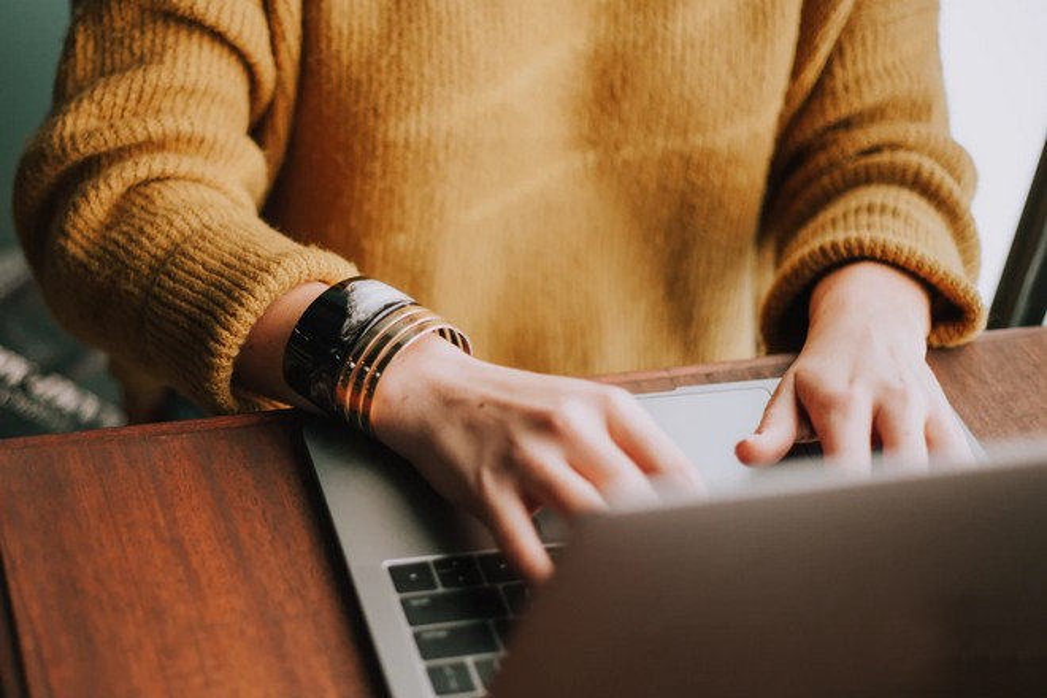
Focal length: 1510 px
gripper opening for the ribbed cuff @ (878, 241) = 0.113 m.
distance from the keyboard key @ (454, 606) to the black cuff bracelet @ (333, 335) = 0.156 m.
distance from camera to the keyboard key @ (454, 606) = 0.610 m.
